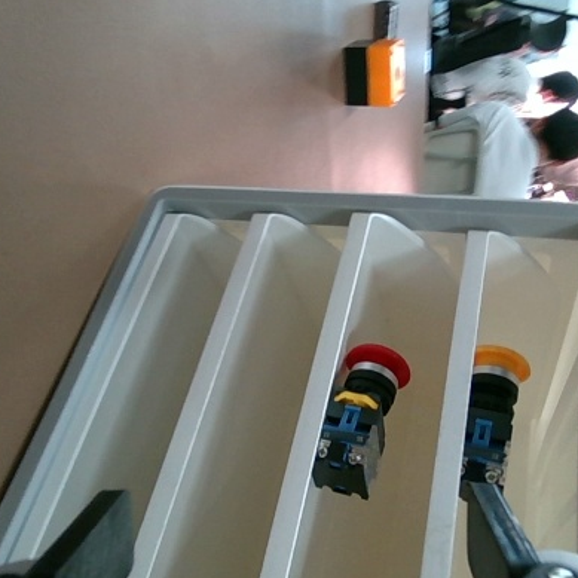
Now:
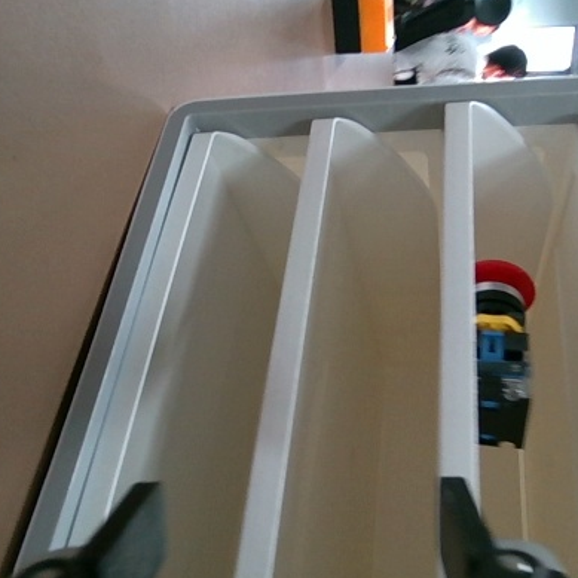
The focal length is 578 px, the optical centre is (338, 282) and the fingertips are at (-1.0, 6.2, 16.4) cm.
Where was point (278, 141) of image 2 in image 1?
[234, 223]
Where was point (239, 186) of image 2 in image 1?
[204, 251]
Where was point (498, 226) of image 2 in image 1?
[406, 308]
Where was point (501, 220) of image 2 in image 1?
[408, 303]
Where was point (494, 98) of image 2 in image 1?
[396, 210]
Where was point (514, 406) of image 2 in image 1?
[351, 468]
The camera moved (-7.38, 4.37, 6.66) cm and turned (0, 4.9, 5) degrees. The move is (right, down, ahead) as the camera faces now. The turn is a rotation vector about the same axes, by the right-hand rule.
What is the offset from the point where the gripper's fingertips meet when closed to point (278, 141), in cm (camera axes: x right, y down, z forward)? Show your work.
In image 1: (234, 223)
Lens distortion: small
With the camera's turn undone = (234, 223) rotated by (0, -4.9, -5) degrees = (177, 233)
Disparity in x = 177 - 278 = -101 px
Pixels from centre = 177 - 338 = -161 px
Depth = (focal length * move right - pixels from centre * move ahead) / disparity = (578 * (-7.38) - (-161) * 6.66) / (-101) = (-4265.64 - (-1072.26)) / (-101) = -3193.38 / (-101) = 31.6 cm
Right of the camera = (x - centre x) * depth / focal length = (278 - 338) * 31.6 / 578 = -3.3 cm
Down from the camera = (y - centre y) * depth / focal length = (141 - 282) * 31.6 / 578 = -7.7 cm
Offset = (right, down, depth) - fingertips = (-3.3, -7.7, 31.6) - (-1.0, 6.2, 16.4) = (-2.3, -13.9, 15.2) cm
Between the fingers? no
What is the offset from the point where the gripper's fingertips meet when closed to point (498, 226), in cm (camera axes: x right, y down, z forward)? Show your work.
In image 1: (406, 308)
Lens distortion: small
With the camera's turn undone = (406, 308) rotated by (0, -4.9, -5) degrees = (358, 304)
Disparity in x = 358 - 498 = -140 px
Pixels from centre = 358 - 338 = 20 px
Depth = (focal length * move right - pixels from centre * move ahead) / disparity = (578 * (-7.38) - 20 * 6.66) / (-140) = (-4265.64 - 133.2) / (-140) = -4398.84 / (-140) = 31.4 cm
Right of the camera = (x - centre x) * depth / focal length = (498 - 338) * 31.4 / 578 = 8.7 cm
Down from the camera = (y - centre y) * depth / focal length = (226 - 282) * 31.4 / 578 = -3.0 cm
Offset = (right, down, depth) - fingertips = (8.7, -3.0, 31.4) - (-1.0, 6.2, 16.4) = (9.7, -9.2, 15.0) cm
Between the fingers? no
